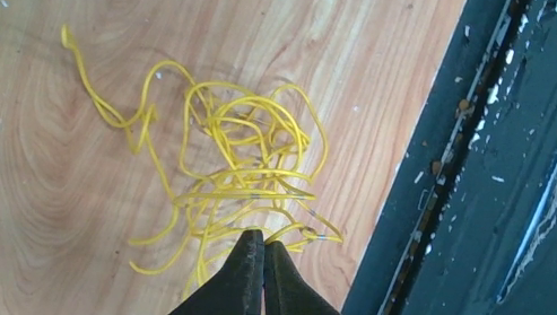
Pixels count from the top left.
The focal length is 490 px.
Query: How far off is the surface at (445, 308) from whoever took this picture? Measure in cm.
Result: 30.3 centimeters
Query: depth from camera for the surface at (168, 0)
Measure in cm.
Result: 22.6 centimeters
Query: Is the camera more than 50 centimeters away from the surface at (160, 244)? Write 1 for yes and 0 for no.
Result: 0
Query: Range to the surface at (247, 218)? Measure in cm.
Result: 25.5 centimeters
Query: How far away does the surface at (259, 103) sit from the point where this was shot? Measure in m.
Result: 0.245 meters
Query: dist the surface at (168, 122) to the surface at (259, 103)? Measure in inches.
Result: 1.8 inches
